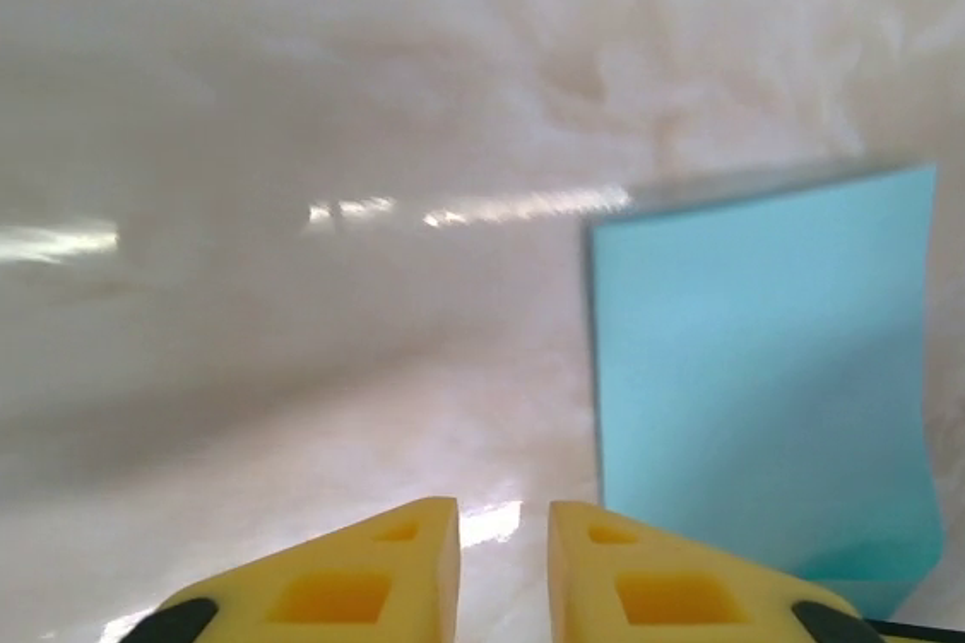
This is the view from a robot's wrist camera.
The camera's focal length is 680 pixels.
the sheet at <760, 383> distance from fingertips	82 mm
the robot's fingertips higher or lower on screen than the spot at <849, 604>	higher
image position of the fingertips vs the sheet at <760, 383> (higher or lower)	lower
